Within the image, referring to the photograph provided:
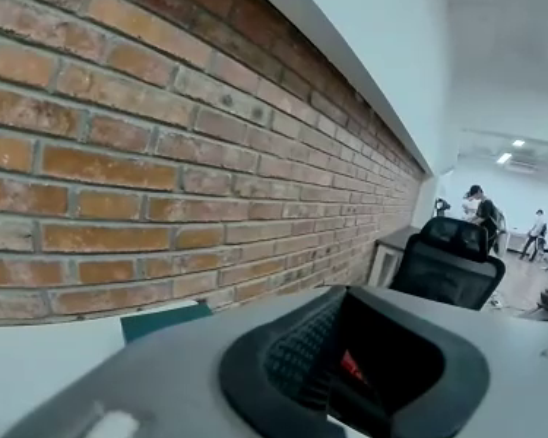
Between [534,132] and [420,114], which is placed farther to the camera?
[534,132]

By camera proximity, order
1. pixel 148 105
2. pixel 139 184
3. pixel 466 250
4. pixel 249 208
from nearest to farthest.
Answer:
pixel 148 105
pixel 139 184
pixel 249 208
pixel 466 250

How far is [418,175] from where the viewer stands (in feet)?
6.598

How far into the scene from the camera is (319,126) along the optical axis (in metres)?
0.657

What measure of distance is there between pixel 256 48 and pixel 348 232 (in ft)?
2.889

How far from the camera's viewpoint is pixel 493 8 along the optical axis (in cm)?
78.6

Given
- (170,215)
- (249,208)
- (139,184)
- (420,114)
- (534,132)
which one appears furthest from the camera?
(534,132)

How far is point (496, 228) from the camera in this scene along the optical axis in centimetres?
228.5

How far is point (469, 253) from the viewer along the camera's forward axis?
0.773 meters

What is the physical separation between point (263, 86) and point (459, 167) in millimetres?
4965

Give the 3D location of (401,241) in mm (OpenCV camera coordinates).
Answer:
(933, 198, 1475)

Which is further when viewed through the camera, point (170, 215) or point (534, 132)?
point (534, 132)

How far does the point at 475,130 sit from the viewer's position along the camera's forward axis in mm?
1711

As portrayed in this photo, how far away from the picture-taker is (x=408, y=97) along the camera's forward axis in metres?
0.795

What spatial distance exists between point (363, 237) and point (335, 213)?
42.8 centimetres

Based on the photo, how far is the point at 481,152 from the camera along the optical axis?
3158mm

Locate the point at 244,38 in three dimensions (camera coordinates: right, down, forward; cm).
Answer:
(-8.7, -37.9, 39.4)

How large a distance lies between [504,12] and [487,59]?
78.0cm

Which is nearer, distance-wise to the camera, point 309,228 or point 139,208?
point 139,208

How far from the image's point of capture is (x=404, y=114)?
0.807 metres

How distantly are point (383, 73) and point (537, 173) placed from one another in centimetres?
534.3

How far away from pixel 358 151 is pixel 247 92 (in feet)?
2.019

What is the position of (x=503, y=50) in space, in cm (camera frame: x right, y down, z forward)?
(254.4, -194.3, 116.3)
